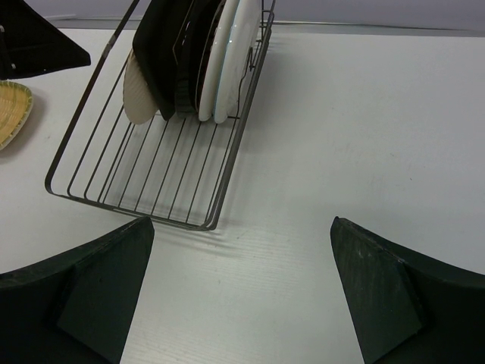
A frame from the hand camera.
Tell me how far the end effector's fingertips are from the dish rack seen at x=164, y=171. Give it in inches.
15.1 inches

